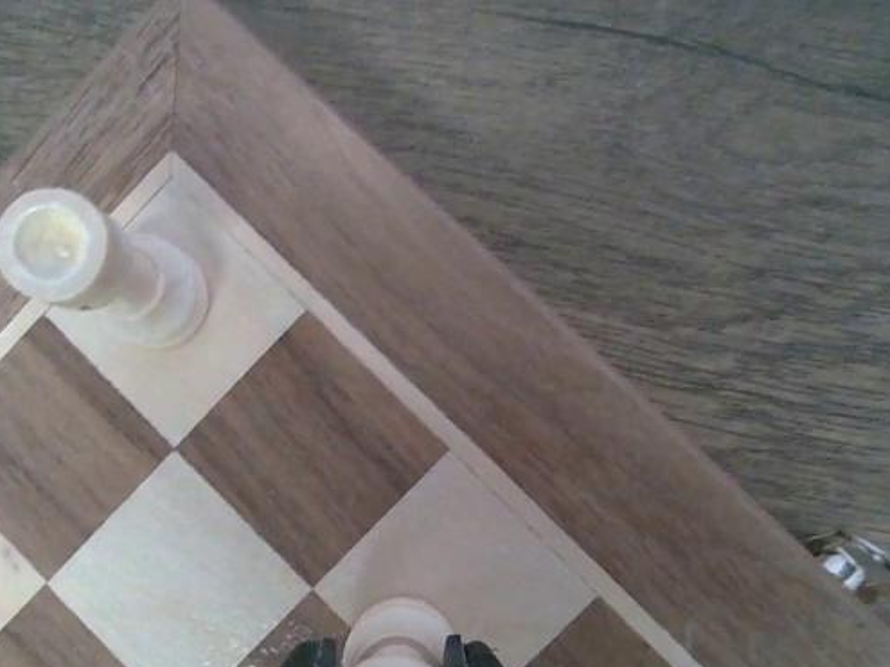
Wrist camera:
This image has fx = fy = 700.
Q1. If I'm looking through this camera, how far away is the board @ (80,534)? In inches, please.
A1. About 4.4 inches from the camera.

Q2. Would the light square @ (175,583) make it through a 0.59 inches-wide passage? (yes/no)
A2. No

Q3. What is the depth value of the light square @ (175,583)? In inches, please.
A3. It's roughly 4.3 inches from the lens.

